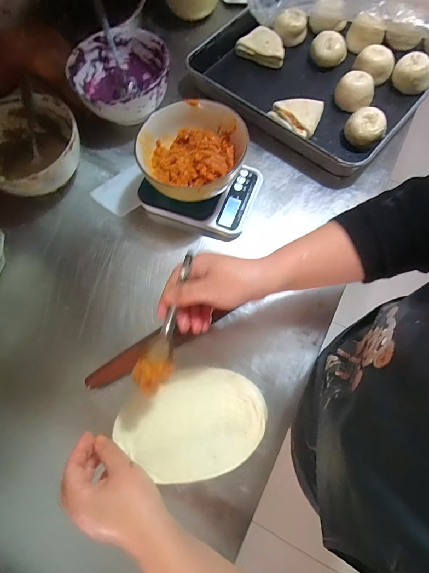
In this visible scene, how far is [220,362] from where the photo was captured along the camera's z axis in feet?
1.443

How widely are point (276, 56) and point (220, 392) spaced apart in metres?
0.659

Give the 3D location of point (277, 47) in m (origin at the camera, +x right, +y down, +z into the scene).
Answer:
(0.127, -0.481, 0.620)

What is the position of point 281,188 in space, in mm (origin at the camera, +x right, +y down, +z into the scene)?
(116, -169, 533)

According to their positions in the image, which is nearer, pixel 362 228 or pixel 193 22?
pixel 362 228

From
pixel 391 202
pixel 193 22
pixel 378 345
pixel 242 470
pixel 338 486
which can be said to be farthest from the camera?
pixel 193 22

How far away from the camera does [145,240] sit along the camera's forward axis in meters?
0.525

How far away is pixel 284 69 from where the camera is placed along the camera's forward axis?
0.648 metres

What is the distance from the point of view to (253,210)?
517 mm

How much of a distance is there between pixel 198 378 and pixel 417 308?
28.1 cm

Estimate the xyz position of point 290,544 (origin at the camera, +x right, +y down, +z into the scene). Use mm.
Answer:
(263, 895, 1069)

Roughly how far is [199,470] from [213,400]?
87mm

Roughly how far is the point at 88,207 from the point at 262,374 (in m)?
0.408

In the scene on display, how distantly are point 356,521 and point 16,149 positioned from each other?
0.696 metres

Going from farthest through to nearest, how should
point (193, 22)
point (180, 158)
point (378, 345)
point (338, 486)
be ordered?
1. point (193, 22)
2. point (180, 158)
3. point (378, 345)
4. point (338, 486)

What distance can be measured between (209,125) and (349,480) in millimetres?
491

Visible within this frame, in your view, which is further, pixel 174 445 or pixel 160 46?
pixel 160 46

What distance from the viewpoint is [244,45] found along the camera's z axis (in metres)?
0.628

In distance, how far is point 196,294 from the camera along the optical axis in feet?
1.035

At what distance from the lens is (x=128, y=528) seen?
0.280m

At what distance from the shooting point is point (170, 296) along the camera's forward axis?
1.091 feet

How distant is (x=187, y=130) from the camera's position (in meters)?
0.489

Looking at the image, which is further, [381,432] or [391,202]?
[391,202]
